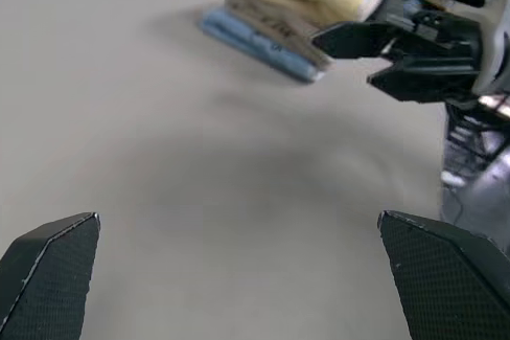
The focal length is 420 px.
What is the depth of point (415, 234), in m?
0.086
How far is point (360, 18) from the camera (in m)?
0.474
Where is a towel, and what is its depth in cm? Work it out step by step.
Position in the image: (217, 23)
Edge pixels: (205, 14), (313, 81)
Apparent span = sqrt((313 - 205)^2 + (81 - 14)^2) = 127 px
Physical span: about 16.2 cm
Distance = focal length * physical span / apparent span = 420 * 16.2 / 127 = 53.6 cm
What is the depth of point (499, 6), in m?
0.292
